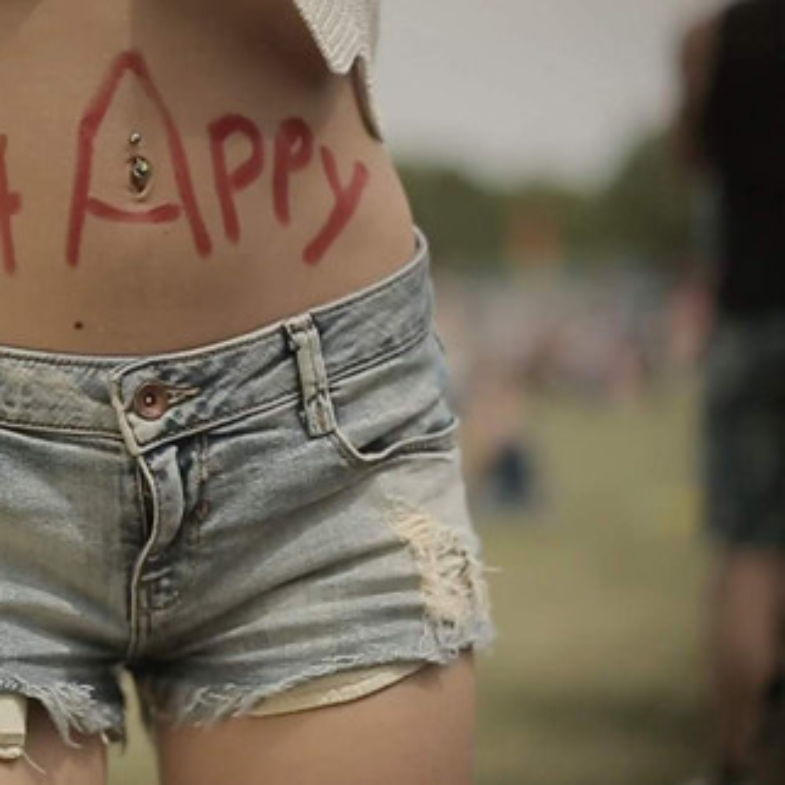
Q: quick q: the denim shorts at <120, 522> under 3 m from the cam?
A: yes
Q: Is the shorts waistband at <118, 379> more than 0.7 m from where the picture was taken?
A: yes
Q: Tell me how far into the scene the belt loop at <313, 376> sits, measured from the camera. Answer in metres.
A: 1.57
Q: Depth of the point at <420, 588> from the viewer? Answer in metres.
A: 1.60
